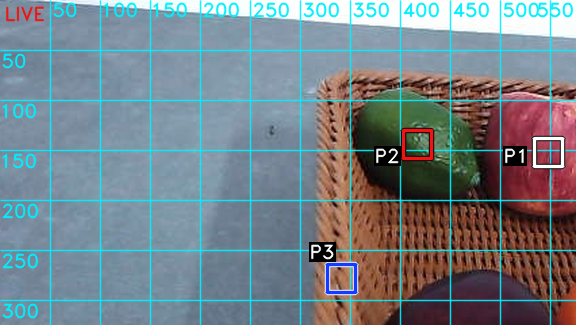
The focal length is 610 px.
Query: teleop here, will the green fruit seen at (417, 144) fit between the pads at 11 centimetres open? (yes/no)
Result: yes
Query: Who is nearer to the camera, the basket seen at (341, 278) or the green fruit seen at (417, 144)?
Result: the basket
